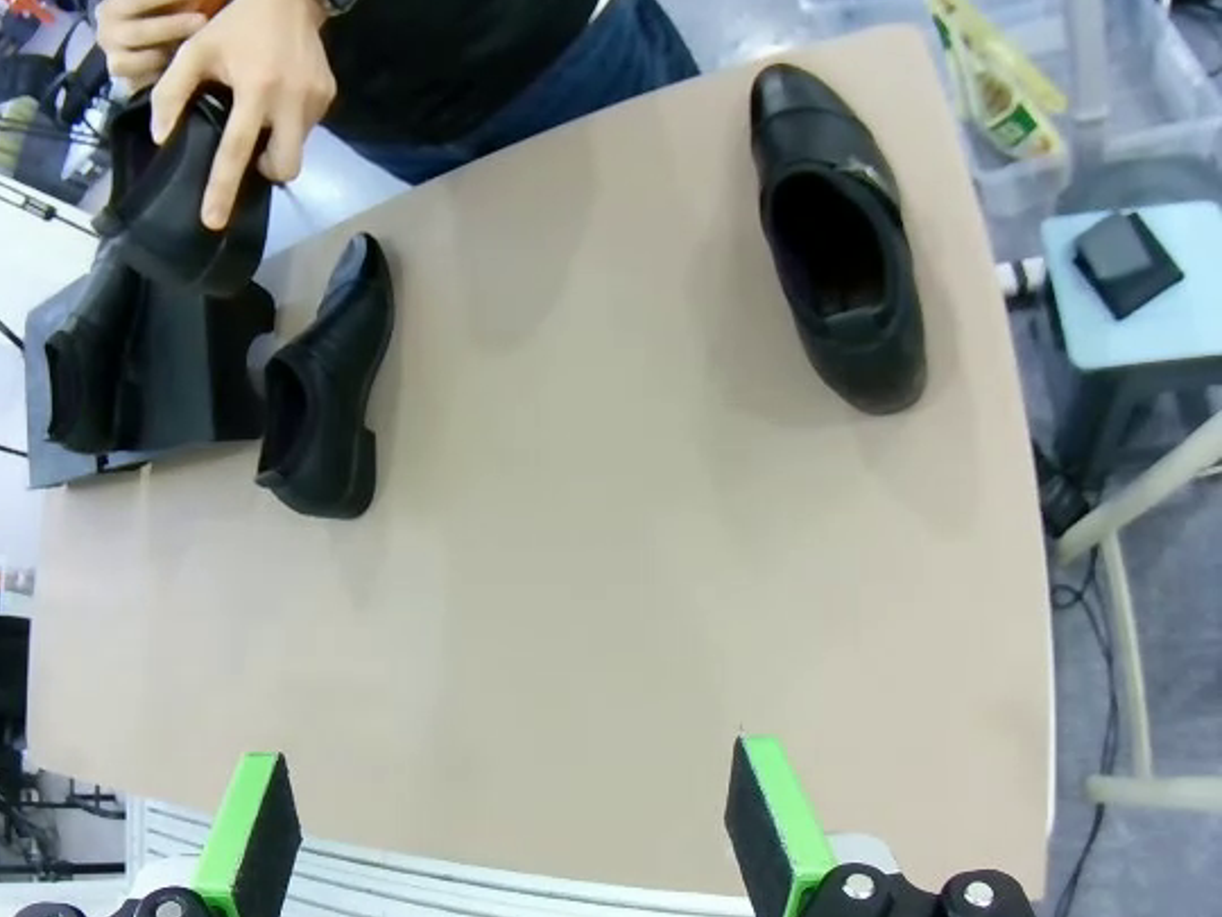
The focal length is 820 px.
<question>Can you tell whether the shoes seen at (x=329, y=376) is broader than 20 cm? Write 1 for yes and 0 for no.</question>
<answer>0</answer>
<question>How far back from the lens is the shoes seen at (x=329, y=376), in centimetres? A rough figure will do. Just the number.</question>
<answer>64</answer>
